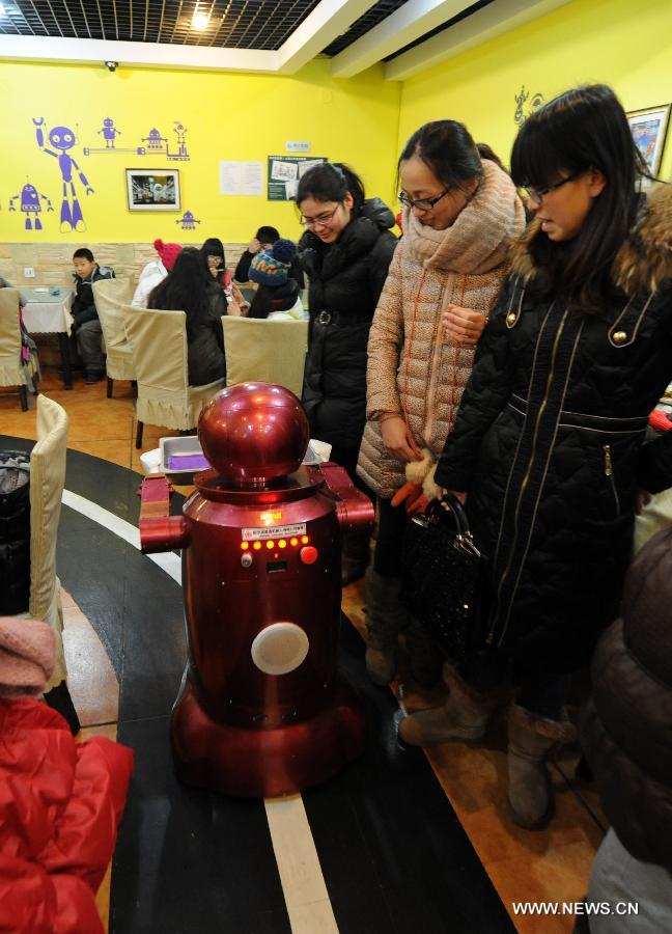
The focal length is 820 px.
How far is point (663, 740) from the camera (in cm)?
120.4
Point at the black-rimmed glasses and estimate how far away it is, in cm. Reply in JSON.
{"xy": [549, 188], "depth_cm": 161.3}
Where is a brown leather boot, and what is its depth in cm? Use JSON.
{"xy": [533, 765], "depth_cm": 203.2}
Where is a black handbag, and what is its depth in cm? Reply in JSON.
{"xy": [443, 576], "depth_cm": 193.7}
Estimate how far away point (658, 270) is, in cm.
156.8
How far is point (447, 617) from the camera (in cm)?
194.3
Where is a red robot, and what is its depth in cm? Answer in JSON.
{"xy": [261, 601], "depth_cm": 188.4}
